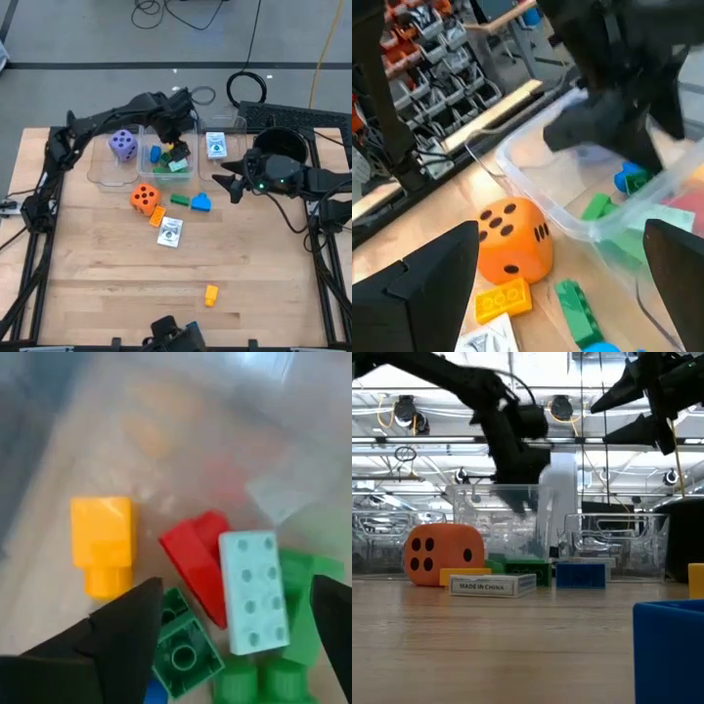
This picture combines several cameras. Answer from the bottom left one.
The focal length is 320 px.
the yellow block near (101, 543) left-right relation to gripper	left
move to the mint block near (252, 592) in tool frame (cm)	right 1.5, down 3.3, forward 5.1
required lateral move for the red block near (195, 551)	left
